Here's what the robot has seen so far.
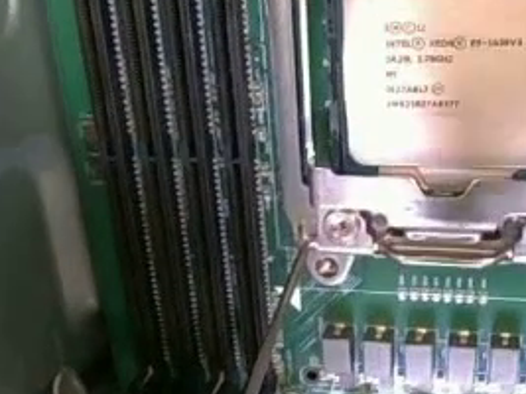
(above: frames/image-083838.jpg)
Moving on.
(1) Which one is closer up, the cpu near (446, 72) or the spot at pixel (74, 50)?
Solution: the cpu near (446, 72)
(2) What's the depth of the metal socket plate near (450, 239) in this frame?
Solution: ~7 inches
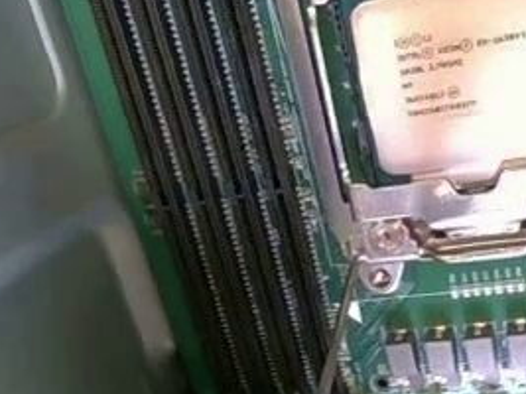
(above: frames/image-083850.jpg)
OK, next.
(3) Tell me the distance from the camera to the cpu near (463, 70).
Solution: ~7 inches
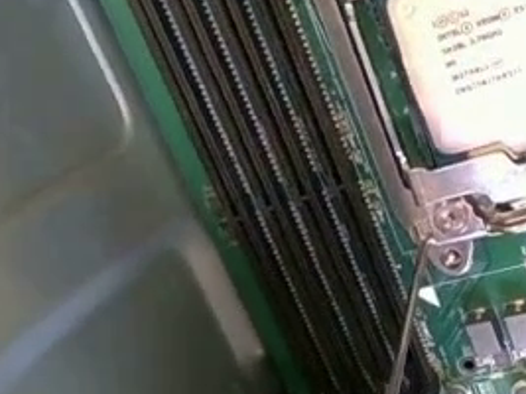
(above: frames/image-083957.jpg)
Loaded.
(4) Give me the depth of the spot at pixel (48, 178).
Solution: ~7 inches
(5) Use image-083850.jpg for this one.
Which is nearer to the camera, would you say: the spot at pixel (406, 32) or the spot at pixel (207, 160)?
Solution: the spot at pixel (406, 32)
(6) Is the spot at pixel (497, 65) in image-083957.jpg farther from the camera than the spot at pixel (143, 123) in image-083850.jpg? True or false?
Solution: false
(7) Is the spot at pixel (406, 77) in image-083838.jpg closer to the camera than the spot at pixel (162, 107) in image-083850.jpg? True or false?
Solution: true
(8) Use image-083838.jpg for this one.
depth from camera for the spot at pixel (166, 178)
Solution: ~8 inches
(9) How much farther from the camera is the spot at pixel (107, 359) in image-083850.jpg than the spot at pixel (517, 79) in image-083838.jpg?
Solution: 2 inches
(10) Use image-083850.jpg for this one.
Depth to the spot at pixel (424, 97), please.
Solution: ~7 inches
